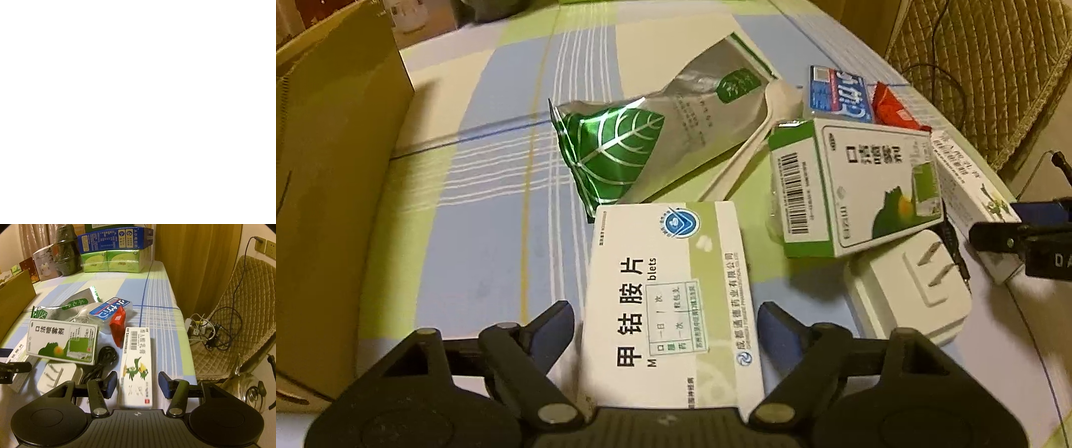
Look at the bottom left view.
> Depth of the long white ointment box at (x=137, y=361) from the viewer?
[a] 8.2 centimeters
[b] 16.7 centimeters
b
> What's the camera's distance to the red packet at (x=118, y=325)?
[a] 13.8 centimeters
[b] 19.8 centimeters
b
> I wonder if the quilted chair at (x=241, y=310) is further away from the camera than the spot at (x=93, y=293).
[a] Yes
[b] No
a
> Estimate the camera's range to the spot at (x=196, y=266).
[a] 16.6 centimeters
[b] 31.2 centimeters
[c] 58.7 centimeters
c
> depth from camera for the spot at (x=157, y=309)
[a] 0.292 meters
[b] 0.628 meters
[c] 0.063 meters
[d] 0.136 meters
a
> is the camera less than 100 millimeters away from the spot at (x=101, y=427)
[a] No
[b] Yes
b
